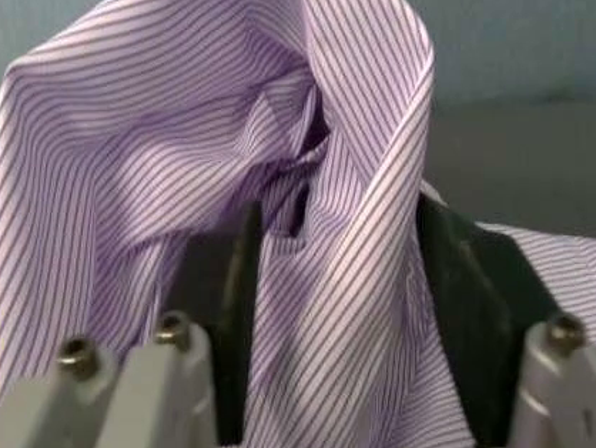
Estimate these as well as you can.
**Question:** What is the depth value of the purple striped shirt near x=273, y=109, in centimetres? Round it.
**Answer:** 17 cm

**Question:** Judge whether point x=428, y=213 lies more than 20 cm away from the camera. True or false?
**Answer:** False

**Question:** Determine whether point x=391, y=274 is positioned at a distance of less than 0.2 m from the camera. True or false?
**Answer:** True

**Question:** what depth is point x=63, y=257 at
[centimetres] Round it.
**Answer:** 14 cm

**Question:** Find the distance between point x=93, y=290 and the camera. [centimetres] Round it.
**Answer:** 15 cm

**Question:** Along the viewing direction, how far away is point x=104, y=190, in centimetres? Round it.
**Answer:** 16 cm

